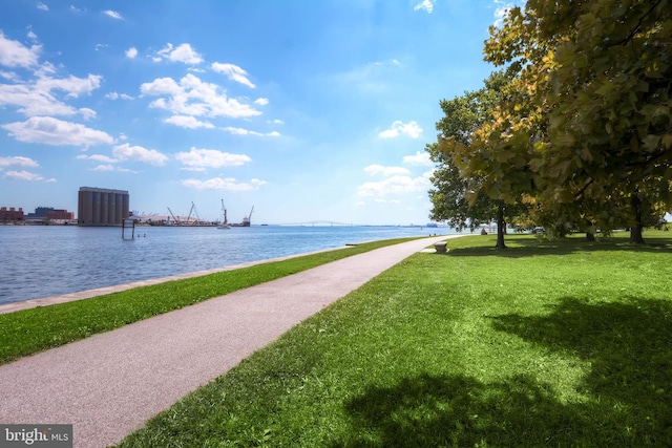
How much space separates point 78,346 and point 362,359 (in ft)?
15.5

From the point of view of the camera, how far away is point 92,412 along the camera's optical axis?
3711mm

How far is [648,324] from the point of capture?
6184 mm

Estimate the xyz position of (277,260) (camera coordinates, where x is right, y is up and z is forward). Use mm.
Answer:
(-3485, -2198, 21078)

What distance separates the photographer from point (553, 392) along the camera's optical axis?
3918 mm

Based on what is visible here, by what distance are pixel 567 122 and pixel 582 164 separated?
51 centimetres

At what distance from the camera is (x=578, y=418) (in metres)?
3.45

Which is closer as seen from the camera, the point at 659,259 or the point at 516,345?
the point at 516,345

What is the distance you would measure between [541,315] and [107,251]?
4594 cm

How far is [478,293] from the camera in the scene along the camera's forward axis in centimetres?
915

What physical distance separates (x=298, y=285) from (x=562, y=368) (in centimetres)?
781

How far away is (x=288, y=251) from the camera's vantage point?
41.3 meters

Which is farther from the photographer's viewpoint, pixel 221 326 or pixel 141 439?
pixel 221 326

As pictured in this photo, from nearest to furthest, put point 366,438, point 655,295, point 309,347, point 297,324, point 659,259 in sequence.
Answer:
point 366,438 < point 309,347 < point 297,324 < point 655,295 < point 659,259

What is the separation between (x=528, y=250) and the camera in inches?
894

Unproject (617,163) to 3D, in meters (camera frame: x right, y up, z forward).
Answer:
(2.71, 0.58, 3.38)

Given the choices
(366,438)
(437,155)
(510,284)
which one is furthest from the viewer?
(437,155)

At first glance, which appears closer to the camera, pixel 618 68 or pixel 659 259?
pixel 618 68

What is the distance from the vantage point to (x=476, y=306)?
7.77m

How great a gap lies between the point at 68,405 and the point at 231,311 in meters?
4.23

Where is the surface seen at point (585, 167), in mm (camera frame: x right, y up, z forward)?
(2281, 519, 3225)

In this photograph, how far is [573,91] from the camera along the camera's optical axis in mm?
4004

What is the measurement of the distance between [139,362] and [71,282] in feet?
58.3
